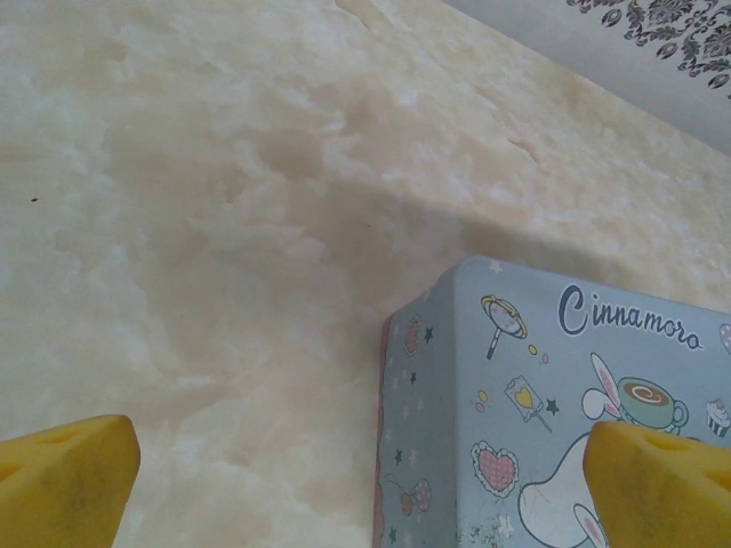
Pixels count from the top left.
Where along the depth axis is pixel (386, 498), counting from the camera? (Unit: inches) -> 7.6 in
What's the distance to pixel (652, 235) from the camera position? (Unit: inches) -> 13.6 in
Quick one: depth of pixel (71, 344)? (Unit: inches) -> 7.3 in
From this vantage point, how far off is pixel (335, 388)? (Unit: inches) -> 8.5 in
